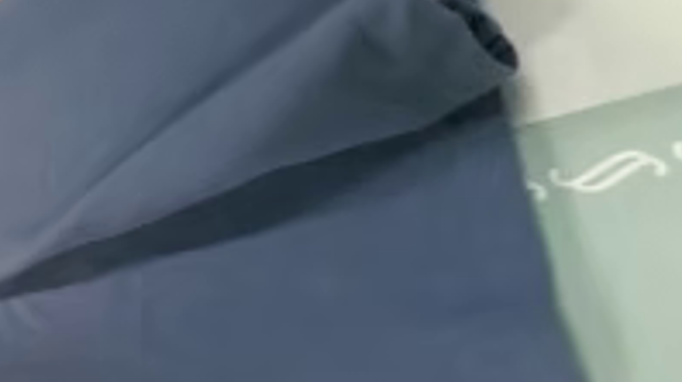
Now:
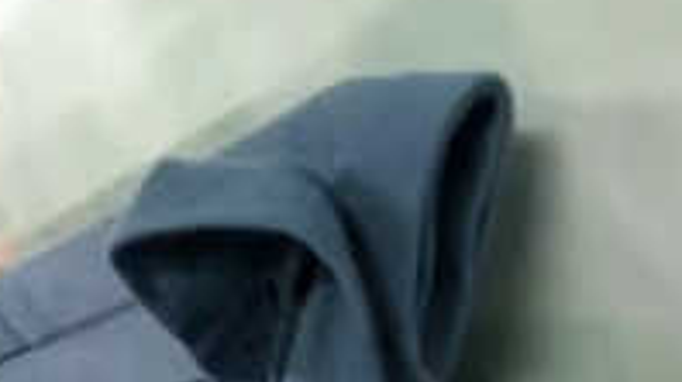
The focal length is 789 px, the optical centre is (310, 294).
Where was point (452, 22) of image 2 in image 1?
out of view
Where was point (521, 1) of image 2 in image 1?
out of view
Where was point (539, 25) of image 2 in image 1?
out of view
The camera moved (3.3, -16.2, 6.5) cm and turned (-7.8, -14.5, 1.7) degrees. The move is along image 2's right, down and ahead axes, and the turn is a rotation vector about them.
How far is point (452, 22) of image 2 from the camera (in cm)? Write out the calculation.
In image 1: out of view, so can't triangulate
Depth by eye ≈ 13.8 cm
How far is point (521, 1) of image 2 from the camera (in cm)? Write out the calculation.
In image 1: out of view, so can't triangulate
Depth by eye ≈ 12.5 cm
